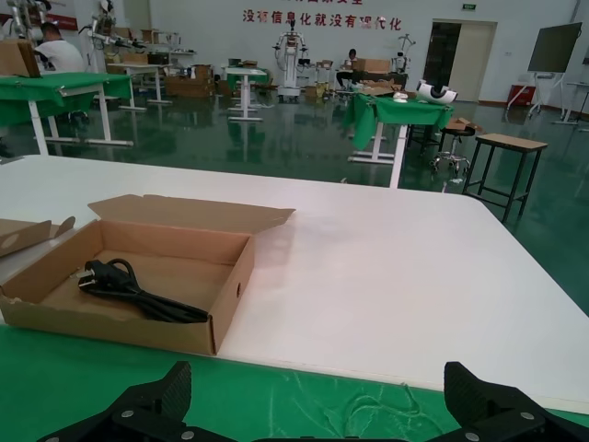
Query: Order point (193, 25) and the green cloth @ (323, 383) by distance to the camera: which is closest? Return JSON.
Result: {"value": "green cloth @ (323, 383)"}
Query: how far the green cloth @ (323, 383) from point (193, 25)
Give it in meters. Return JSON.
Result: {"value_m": 7.68}
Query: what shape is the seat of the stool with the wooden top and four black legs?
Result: its seat is rectangular.
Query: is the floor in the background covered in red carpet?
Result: no, it's a shiny green floor.
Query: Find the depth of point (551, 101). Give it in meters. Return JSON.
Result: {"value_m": 6.32}
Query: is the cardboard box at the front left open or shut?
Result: open, with its lid flipped back
